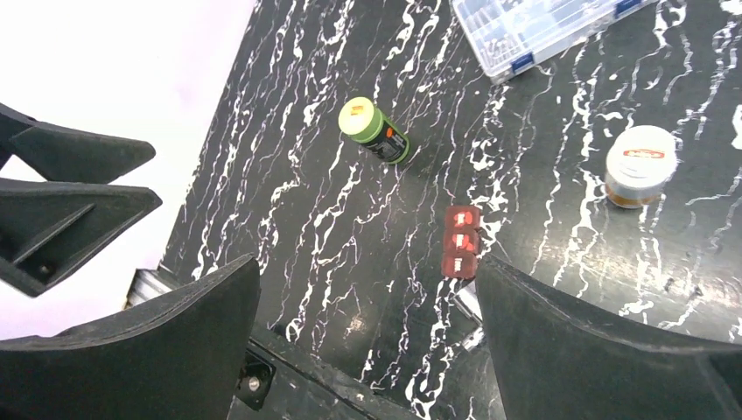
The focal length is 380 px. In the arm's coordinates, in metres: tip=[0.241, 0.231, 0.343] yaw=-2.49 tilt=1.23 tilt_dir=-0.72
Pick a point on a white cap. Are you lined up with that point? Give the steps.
White cap: at (642, 159)
Where the gripper would land if lowered vertically: (515, 305)
Offset right in the picture ≈ 0.131 m
Offset up in the picture ≈ 0.103 m
Picture right, in the arm's axes = (cos(yaw), sin(yaw)) = (cos(-2.49), sin(-2.49)) = (-0.795, -0.606)
Picture up, in the arm's axes = (-sin(yaw), cos(yaw)) = (0.606, -0.795)
Move = offset right × picture right + offset up × picture up = 0.131 × (-0.795, -0.606) + 0.103 × (0.606, -0.795) = (-0.042, -0.161) m
Target = tip + move = (0.241, 0.231) + (-0.042, -0.161) = (0.199, 0.070) m
Distance to move = √((-0.042)² + (-0.161)²) = 0.166 m
Lined up (within 0.02 m)? 0.166 ≥ 0.02, so no
